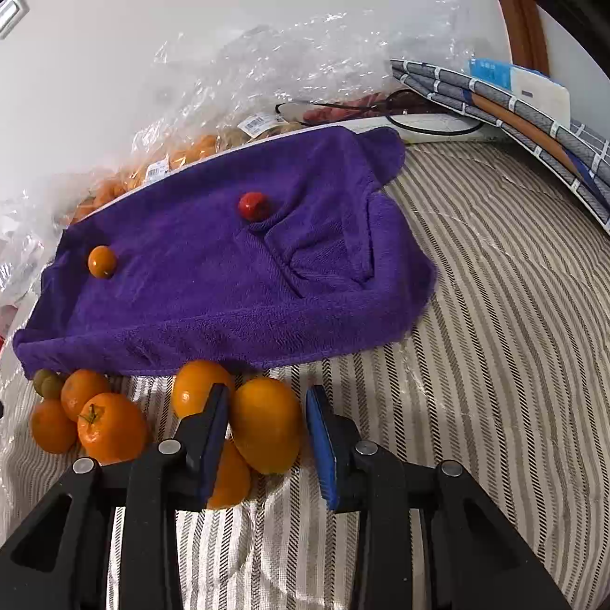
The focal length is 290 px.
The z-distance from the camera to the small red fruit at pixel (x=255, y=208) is 205 mm.
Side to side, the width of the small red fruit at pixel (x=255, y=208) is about 24 mm.
